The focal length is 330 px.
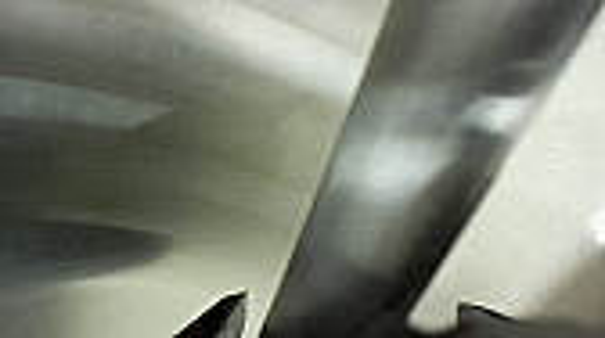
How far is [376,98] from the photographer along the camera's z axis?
4.03 inches

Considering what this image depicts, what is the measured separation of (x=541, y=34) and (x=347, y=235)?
0.084 m

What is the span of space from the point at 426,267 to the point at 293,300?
49 mm

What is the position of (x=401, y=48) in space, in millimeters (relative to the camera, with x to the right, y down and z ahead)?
(32, -39, 106)

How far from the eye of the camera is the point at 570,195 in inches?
26.27

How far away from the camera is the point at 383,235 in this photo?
104 millimetres

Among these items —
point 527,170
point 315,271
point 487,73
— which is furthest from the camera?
point 527,170

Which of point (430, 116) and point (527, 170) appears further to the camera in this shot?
point (527, 170)

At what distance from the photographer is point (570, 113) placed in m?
0.619

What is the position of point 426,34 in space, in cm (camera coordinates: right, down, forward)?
(3.9, -4.2, 10.0)

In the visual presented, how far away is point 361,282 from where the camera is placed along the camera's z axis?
110 mm

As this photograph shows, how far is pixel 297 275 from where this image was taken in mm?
118

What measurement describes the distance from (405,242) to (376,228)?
0.011 metres

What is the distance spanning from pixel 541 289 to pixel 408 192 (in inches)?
33.13

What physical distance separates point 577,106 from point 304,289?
0.742 m

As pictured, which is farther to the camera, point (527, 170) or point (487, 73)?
point (527, 170)

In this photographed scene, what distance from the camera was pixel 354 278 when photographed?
0.111 m

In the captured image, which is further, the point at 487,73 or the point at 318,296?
the point at 318,296

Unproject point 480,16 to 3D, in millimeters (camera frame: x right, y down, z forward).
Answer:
(49, -42, 90)

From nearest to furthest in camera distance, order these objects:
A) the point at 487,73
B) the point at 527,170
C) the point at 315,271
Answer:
the point at 487,73, the point at 315,271, the point at 527,170

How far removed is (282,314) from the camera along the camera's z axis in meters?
0.122

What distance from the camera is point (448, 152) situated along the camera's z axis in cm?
9.5

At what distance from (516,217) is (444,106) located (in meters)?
0.704
